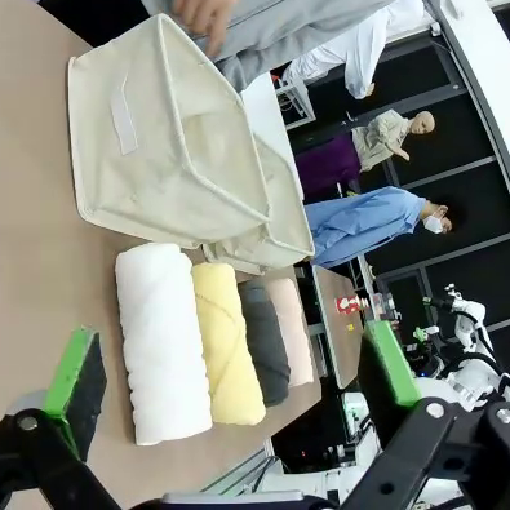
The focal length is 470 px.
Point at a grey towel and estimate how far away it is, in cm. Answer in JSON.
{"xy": [265, 338], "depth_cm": 72.6}
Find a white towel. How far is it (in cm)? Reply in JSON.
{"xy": [155, 287], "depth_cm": 47.9}
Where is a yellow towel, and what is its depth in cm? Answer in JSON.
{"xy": [233, 380], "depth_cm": 57.2}
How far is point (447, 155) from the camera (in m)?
4.401
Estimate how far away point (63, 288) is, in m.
0.427
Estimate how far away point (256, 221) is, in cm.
64.6
